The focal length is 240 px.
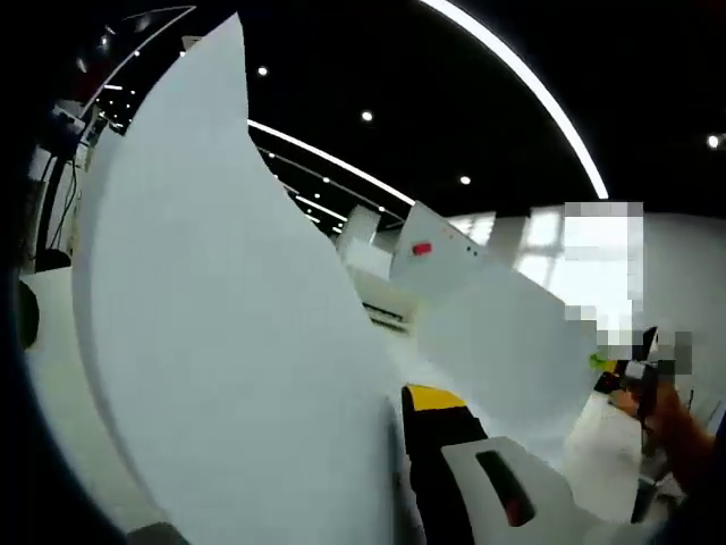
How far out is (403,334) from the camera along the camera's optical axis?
0.774 metres

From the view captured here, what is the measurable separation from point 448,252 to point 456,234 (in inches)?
4.94

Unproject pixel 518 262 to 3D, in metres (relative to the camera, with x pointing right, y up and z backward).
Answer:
(1.829, 0.148, -2.887)

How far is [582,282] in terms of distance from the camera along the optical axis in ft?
6.433

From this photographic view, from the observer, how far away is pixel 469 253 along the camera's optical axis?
144.8cm

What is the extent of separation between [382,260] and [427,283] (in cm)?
33.2

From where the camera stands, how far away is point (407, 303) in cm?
89.3

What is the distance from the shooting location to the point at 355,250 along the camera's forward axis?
1090 mm

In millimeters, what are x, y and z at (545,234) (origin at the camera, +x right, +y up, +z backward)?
(2139, 522, -2637)

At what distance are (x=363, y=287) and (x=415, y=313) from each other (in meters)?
0.248

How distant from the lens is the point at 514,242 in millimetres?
3070

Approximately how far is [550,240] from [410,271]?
7.904ft

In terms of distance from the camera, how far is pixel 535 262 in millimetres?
2639

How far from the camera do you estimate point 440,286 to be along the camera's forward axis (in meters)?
1.380

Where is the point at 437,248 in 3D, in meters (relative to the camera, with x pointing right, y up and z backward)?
(0.302, 0.146, -1.336)

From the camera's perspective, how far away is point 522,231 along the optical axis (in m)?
3.010

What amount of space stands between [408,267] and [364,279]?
1.691 ft
